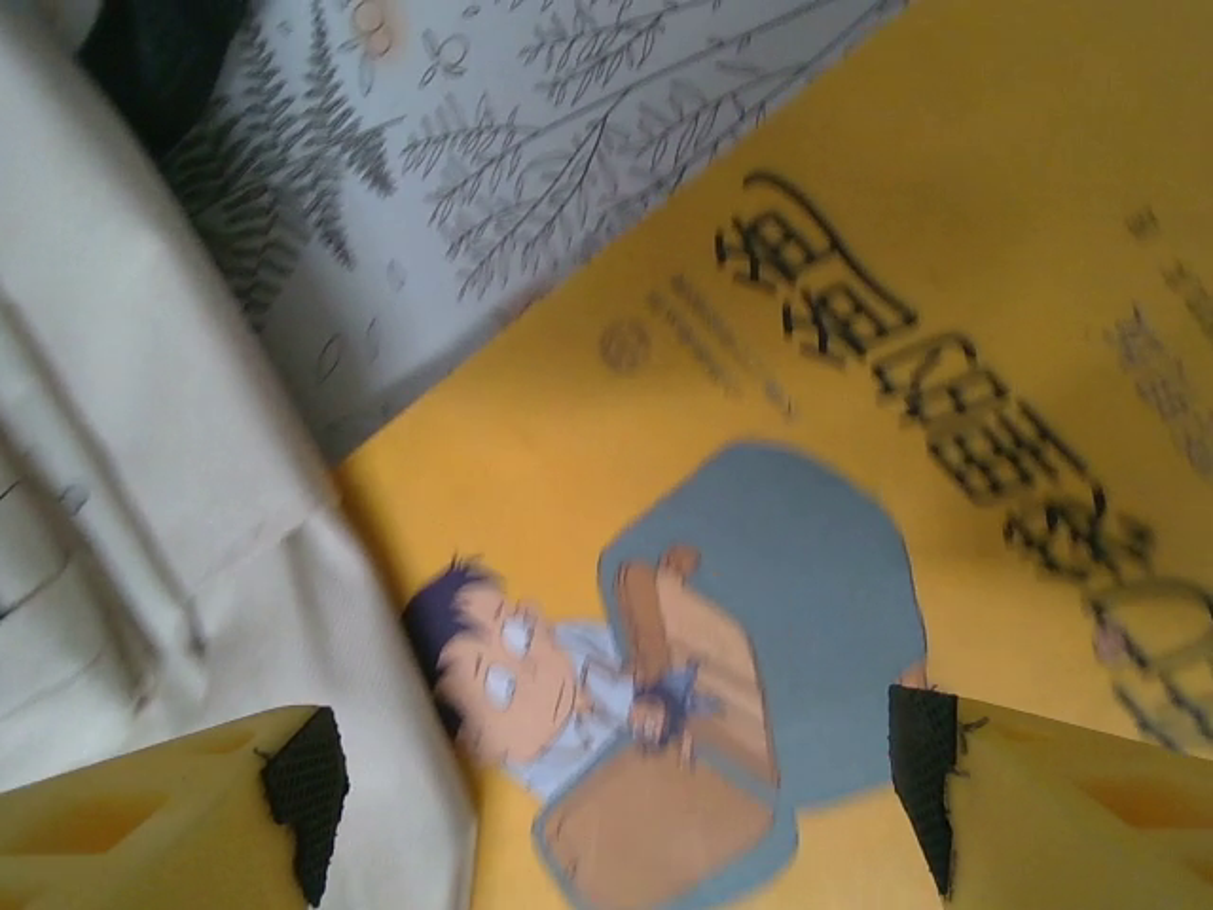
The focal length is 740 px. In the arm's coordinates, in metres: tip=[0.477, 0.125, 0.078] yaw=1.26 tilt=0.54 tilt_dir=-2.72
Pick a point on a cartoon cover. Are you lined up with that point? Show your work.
Cartoon cover: at (760, 626)
Spot straight below the gripper: (704, 643)
Offset right in the image ≈ 0.009 m
Offset up in the image ≈ 0.004 m
Image right, in the arm's axes = (cos(yaw), sin(yaw)) = (cos(1.26), sin(1.26)) = (0.306, 0.952)
Image up, in the arm's axes = (-sin(yaw), cos(yaw)) = (-0.952, 0.306)
Move = offset right × image right + offset up × image up = 0.009 × (0.306, 0.952) + 0.004 × (-0.952, 0.306) = (-0.001, 0.010) m
Target = tip + move = (0.477, 0.125) + (-0.001, 0.010) = (0.476, 0.135) m
Length of the move = √((-0.001)² + 0.010²) = 0.010 m
Lined up (within 0.02 m)? 0.010 < 0.02, so yes
